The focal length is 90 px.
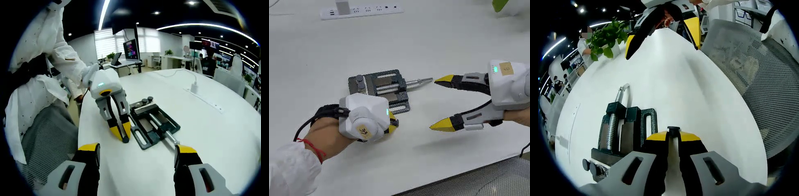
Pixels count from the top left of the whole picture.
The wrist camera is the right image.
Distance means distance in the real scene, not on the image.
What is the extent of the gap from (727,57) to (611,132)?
329 mm

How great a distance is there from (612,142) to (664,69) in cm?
22.2

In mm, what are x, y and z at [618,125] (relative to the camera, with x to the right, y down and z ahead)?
(-90, 52, 119)

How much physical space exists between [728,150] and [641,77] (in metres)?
0.271

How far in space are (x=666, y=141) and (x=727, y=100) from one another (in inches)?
5.50

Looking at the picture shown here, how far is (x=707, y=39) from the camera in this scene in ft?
0.879

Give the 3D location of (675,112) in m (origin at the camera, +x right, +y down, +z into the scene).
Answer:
(0.007, 0.030, 0.151)

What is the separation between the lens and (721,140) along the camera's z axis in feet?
0.342

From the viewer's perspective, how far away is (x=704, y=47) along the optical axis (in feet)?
0.967

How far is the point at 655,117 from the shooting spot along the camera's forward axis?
0.471 feet

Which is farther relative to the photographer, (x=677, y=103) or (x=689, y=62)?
(x=689, y=62)

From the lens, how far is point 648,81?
0.724 feet

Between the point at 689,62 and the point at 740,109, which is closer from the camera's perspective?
the point at 740,109

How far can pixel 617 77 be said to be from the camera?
27.1 centimetres

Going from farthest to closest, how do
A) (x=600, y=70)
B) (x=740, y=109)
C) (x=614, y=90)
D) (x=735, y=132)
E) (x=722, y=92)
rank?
(x=600, y=70), (x=614, y=90), (x=722, y=92), (x=740, y=109), (x=735, y=132)

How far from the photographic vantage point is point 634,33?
122 mm

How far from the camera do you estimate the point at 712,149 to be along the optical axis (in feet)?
0.324
